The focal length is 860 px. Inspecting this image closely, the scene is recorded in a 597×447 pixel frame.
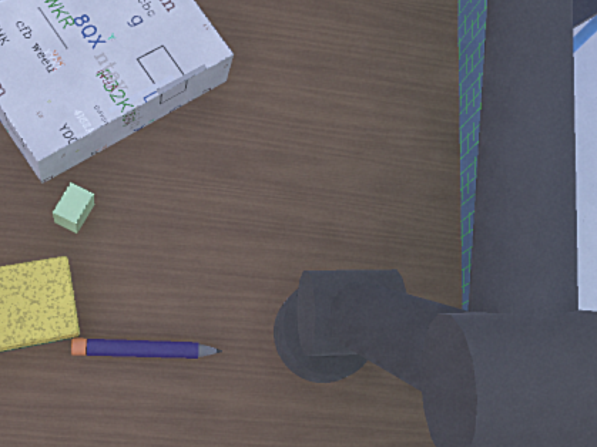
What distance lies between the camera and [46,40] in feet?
2.721

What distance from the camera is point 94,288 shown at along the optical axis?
0.832m

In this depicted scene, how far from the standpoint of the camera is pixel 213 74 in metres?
0.880

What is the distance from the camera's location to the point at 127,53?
84.3 cm

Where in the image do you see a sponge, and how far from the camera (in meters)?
(7, 308), 0.784 meters

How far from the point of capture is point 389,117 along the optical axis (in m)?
0.951

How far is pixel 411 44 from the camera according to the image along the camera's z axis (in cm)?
98.5

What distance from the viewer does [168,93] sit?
849 mm
